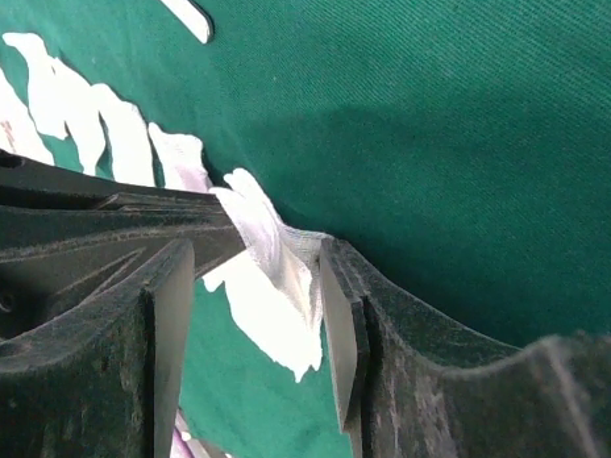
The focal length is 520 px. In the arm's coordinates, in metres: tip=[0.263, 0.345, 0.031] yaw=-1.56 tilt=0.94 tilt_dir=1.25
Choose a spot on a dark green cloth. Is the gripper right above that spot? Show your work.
Dark green cloth: pixel (451, 71)
Where the gripper would land: (293, 230)
Error right in the image ≈ 0.042 m
Error up in the image ≈ 0.065 m
Image right, in the arm's axes = (cos(yaw), sin(yaw)) = (cos(-1.56), sin(-1.56)) = (0.011, -1.000)
Image up, in the arm's axes = (-sin(yaw), cos(yaw)) = (1.000, 0.011)
Move = error right × image right + error up × image up = 0.042 × (0.011, -1.000) + 0.065 × (1.000, 0.011) = (0.065, -0.041) m
Goal = tip + move = (0.263, 0.345) + (0.065, -0.041) = (0.328, 0.304) m
Length of the move = √(0.065² + (-0.041)²) = 0.077 m
Lined up (within 0.02 m)? 0.077 ≥ 0.02, so no
